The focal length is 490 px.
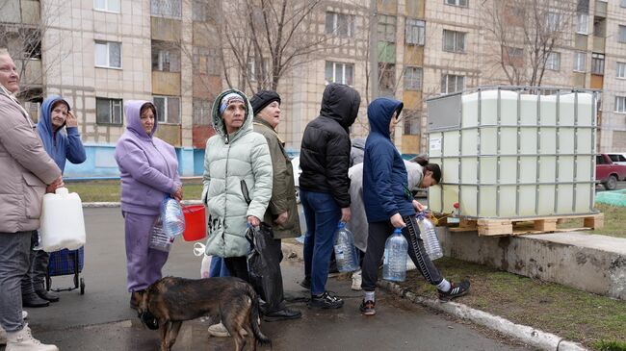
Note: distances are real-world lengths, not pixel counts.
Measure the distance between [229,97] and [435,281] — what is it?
2530 millimetres

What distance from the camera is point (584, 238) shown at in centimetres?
531

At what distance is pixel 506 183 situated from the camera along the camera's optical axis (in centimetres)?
507

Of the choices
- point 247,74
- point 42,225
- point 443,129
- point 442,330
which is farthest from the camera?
point 247,74

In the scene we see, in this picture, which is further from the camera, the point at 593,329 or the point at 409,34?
the point at 409,34

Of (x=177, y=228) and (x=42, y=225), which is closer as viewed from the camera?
(x=42, y=225)

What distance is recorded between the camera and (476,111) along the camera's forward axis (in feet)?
16.6

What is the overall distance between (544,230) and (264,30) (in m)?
10.8

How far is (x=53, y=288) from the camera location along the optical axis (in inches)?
216

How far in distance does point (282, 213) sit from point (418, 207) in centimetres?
142

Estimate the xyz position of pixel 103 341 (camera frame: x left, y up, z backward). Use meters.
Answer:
(1.67, -1.33, -3.90)

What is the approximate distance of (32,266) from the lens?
183 inches

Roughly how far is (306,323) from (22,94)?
743 inches

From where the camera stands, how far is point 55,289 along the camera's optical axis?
5152 millimetres

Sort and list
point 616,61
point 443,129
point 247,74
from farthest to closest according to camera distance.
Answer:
1. point 616,61
2. point 247,74
3. point 443,129

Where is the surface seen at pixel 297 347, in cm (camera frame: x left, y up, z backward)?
(12, -135, -383)

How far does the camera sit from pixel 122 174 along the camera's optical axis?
14.5 ft

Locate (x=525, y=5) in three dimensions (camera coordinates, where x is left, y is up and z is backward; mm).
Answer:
(-8724, 7003, -20141)

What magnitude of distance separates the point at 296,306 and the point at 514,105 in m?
3.03

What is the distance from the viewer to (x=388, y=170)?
4.42m

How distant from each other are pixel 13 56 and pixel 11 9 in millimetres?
5304

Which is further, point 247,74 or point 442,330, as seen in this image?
point 247,74

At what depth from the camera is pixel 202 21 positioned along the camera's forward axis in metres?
16.4
